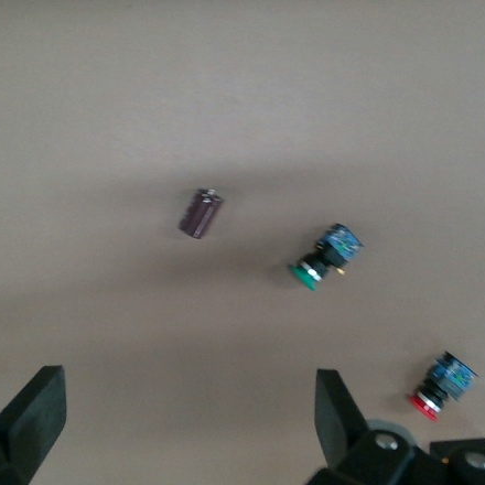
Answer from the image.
Question: The gripper tips — how far from the dark capacitor at pixel (x=203, y=208)?
Answer: 31.5cm

